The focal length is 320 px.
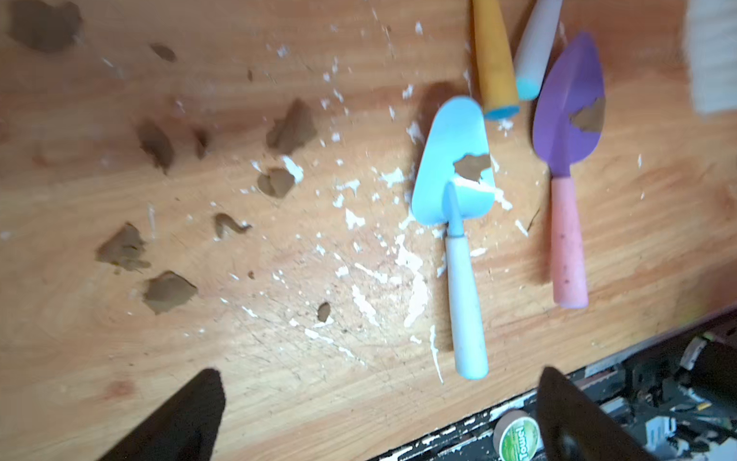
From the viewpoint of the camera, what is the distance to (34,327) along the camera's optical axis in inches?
7.95

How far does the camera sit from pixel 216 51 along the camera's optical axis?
19.9 centimetres

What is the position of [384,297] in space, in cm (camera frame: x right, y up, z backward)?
(1.3, -4.8, -26.0)

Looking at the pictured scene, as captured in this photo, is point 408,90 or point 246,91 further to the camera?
point 408,90

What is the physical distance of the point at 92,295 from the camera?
207 millimetres

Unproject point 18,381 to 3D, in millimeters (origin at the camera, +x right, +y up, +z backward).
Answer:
(-210, -84, -205)

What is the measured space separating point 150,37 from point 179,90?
32mm

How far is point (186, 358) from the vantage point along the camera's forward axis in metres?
0.228

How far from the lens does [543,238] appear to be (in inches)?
11.49

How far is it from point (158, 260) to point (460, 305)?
0.704 feet

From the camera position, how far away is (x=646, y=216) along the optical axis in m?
0.320

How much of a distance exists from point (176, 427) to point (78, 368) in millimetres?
194

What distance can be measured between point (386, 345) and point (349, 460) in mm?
92

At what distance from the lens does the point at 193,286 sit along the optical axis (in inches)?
8.69

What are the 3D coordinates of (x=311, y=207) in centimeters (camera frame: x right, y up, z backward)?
(-4.1, 1.6, -23.2)

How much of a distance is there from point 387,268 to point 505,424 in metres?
0.186

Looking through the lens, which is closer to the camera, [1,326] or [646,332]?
[1,326]

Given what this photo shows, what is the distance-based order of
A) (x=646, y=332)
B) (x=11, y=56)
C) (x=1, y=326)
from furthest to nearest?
1. (x=646, y=332)
2. (x=1, y=326)
3. (x=11, y=56)

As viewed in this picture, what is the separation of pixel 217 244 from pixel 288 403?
0.124 metres

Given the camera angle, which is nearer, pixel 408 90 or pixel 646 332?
pixel 408 90

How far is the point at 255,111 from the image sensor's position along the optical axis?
21.1cm

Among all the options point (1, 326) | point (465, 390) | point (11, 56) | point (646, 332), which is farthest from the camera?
point (646, 332)

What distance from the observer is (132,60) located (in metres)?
0.189
